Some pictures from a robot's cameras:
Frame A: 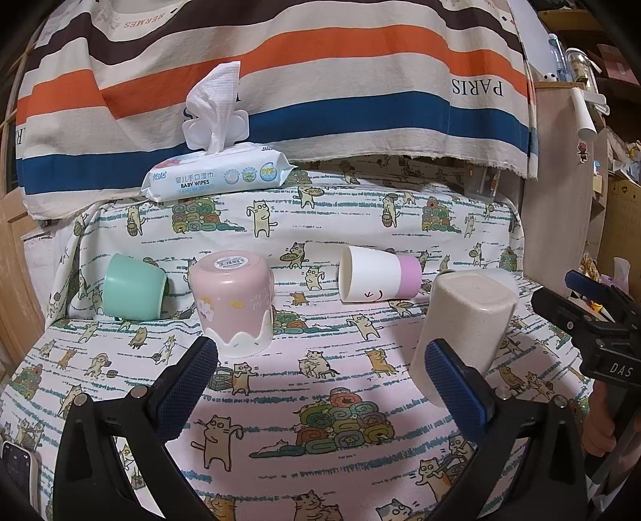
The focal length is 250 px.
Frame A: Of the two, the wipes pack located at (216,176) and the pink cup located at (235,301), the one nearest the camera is the pink cup.
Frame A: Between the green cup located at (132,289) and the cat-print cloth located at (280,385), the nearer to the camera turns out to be the cat-print cloth.
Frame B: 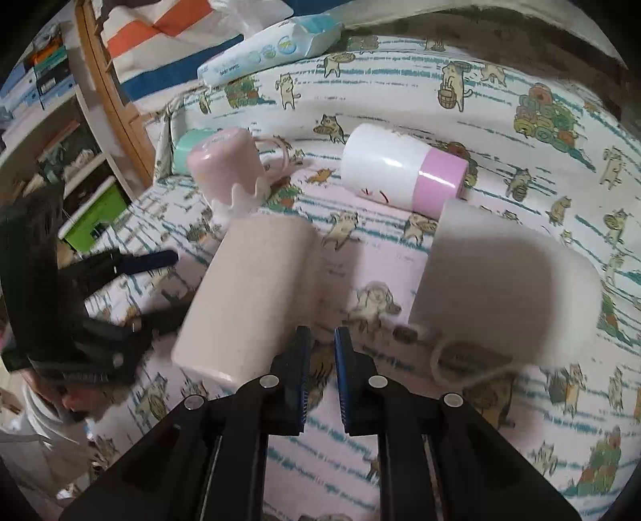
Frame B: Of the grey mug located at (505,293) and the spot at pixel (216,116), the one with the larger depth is the spot at pixel (216,116).
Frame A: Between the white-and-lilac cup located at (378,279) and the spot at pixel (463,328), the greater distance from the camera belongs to the white-and-lilac cup located at (378,279).
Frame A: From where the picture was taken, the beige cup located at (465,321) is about 14.9 centimeters away.
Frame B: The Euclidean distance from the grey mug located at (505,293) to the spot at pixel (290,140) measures 32.9 centimeters.
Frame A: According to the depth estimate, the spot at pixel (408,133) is 32.4 centimeters from the camera.
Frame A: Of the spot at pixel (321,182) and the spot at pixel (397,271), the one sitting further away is the spot at pixel (321,182).
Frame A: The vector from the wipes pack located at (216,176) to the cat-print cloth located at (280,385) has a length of 26.2 centimeters.
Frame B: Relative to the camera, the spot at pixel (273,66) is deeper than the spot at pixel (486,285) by 13.9 centimeters.
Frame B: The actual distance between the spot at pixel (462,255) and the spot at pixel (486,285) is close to 1.8 centimeters.
